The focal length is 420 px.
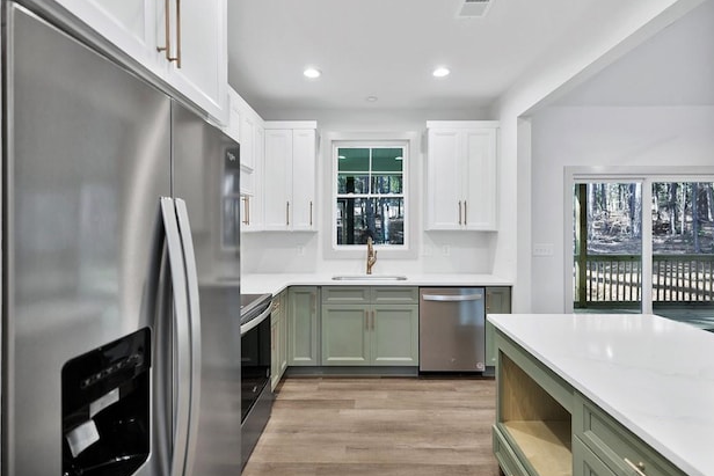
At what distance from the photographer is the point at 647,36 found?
213 centimetres

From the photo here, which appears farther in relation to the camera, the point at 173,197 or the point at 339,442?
the point at 339,442

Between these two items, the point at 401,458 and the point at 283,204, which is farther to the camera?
the point at 283,204

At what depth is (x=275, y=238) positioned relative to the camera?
4470 mm

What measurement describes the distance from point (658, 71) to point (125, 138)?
4287 mm

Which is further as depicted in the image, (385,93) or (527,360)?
(385,93)

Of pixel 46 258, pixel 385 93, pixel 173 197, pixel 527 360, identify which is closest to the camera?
pixel 46 258

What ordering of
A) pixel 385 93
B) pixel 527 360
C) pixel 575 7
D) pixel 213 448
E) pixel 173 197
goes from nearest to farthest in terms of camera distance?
pixel 173 197 < pixel 213 448 < pixel 527 360 < pixel 575 7 < pixel 385 93

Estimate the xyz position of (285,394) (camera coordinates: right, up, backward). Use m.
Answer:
(-0.58, -1.27, -3.42)

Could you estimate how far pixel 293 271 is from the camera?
14.7 ft

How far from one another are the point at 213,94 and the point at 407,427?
2.39 meters

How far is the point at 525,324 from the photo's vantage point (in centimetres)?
209

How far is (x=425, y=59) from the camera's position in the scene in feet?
10.3

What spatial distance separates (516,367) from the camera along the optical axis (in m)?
2.18

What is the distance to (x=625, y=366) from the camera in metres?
1.43

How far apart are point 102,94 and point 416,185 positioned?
385 cm

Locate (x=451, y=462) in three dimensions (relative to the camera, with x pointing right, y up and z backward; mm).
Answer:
(539, -1283, -2399)

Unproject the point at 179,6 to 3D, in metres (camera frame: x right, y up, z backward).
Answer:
(-0.46, 0.60, -1.08)

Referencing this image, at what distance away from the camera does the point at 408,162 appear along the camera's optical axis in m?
4.48

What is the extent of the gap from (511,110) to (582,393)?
9.88ft

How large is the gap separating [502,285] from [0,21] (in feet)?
12.1

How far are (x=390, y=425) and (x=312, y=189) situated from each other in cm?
228

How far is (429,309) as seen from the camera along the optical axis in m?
3.77
